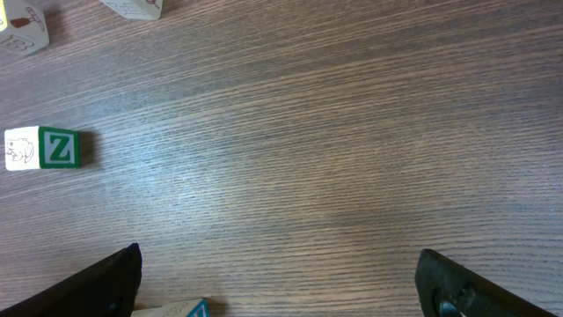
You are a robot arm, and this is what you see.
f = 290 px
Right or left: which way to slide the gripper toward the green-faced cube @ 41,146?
left
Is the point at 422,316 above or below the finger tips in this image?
below
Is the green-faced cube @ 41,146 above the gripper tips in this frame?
yes
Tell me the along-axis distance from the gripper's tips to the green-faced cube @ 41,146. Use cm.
10.6 cm
